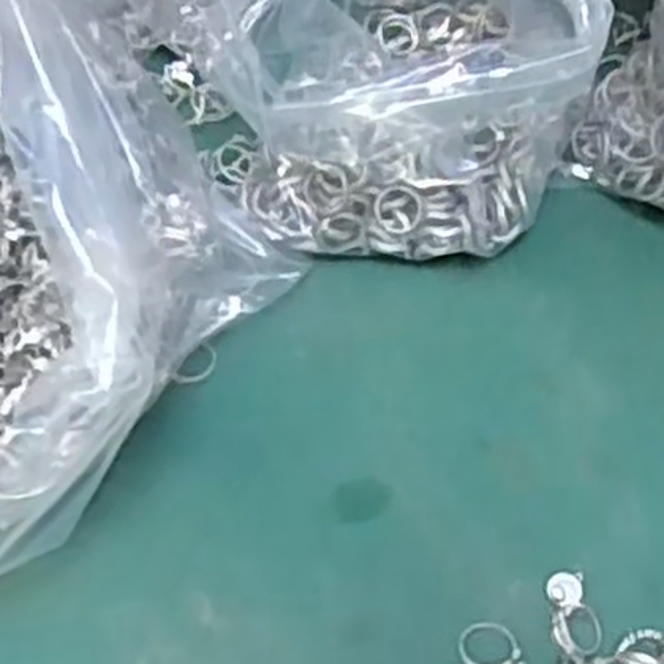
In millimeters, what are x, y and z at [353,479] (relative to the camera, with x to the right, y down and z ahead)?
(8, 57, 417)

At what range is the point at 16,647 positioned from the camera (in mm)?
385

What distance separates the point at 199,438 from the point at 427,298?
114mm

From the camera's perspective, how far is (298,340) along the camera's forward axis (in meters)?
0.447

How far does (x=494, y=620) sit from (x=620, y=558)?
53mm

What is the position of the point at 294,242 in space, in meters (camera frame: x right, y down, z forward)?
(-0.016, -0.038, 0.459)

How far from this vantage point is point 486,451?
0.424 meters

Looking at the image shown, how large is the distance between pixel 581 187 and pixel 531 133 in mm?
55

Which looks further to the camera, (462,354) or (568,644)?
(462,354)

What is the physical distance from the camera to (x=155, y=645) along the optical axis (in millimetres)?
384

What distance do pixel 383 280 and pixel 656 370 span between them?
120mm

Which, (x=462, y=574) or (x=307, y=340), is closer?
(x=462, y=574)

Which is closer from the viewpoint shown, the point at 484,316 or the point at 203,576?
the point at 203,576

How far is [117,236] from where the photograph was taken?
379 mm

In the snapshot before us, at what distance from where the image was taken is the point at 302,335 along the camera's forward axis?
1.468 ft

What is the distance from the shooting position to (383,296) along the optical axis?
0.459m

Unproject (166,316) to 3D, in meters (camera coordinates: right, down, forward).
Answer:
(-0.058, -0.005, 0.387)

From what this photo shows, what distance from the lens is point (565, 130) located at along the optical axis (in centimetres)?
48.6

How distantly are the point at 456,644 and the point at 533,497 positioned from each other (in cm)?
6.5

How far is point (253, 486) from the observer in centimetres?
41.4

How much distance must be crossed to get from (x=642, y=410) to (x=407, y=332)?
10.1cm
